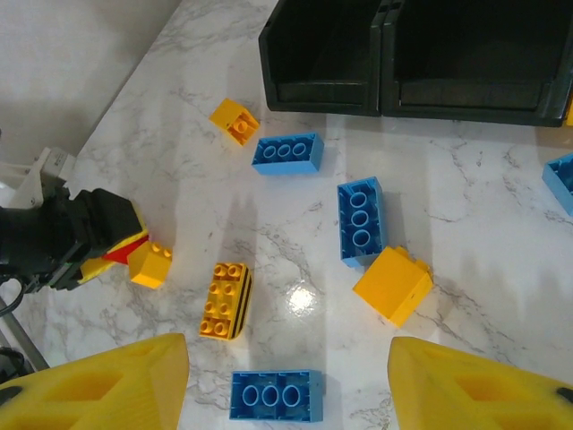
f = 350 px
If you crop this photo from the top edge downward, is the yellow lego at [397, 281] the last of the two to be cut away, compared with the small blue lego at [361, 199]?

Yes.

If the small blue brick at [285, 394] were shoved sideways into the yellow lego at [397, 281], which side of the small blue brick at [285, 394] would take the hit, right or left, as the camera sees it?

Right.

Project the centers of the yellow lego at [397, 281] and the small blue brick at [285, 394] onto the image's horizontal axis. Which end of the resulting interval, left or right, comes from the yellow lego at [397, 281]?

Right.

